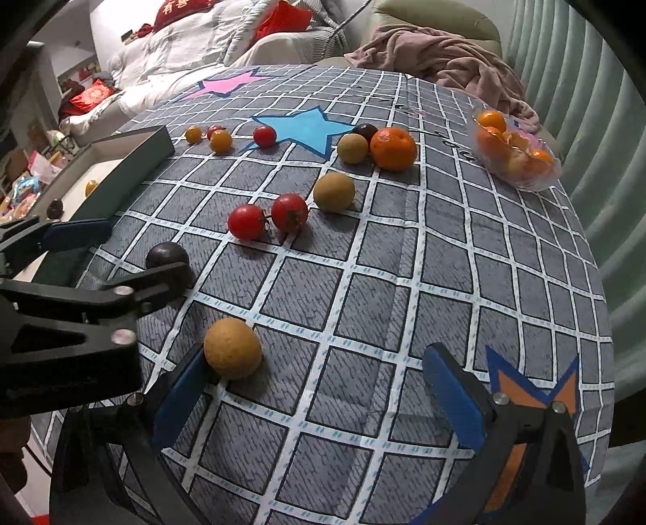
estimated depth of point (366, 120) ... 24.2 centimetres
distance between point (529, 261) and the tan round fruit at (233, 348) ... 20.9 centimetres
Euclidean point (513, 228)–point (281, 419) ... 21.7 centimetres
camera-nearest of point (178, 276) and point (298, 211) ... Point (178, 276)
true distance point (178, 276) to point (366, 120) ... 25.5 centimetres
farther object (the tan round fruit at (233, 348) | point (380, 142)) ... Point (380, 142)
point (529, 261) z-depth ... 14.1 centimetres
